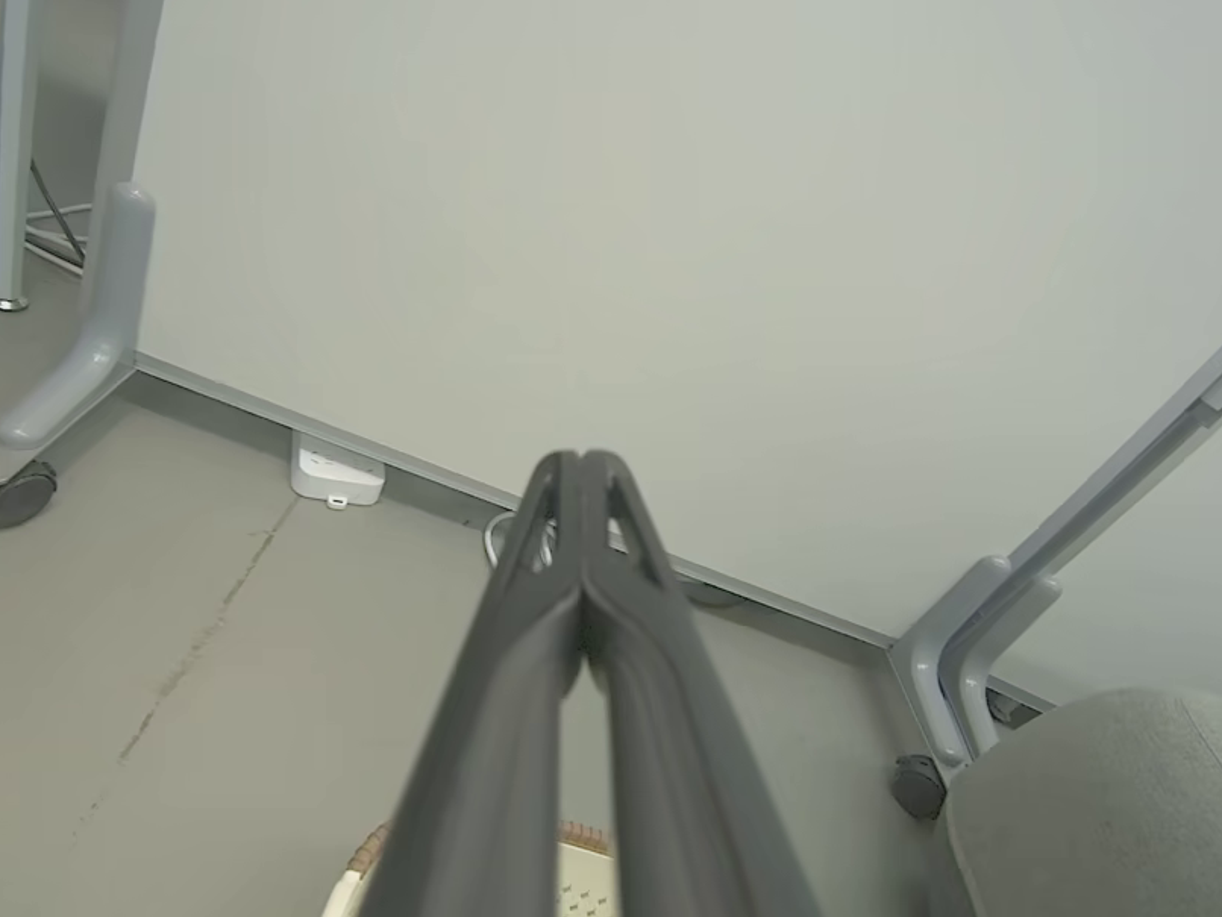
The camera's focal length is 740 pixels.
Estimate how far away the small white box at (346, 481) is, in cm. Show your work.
Real size ≈ 9.5 cm
Edge pixels: (293, 461), (380, 494)
Size in pixels = √((380 − 293)² + (494 − 461)²) = 93 px
Distance from the camera = focal length × real size ÷ size in pixels = 740 × 9.5 ÷ 93 = 75.6 cm
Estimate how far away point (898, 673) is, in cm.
89.4
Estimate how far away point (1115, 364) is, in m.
0.706
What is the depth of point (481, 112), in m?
0.596
